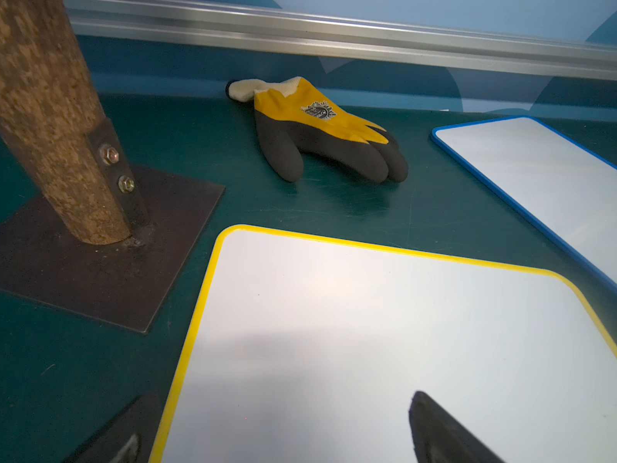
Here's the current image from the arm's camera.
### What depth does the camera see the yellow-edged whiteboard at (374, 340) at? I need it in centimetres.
Approximately 17.1cm.

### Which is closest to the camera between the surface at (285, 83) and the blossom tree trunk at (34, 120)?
The blossom tree trunk at (34, 120).

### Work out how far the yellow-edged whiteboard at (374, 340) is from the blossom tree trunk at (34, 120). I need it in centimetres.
Approximately 22.0cm.

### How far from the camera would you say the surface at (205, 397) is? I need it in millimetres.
Approximately 131mm.

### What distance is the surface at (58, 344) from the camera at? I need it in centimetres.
Approximately 13.2cm.

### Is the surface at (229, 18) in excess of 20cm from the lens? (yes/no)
Yes.

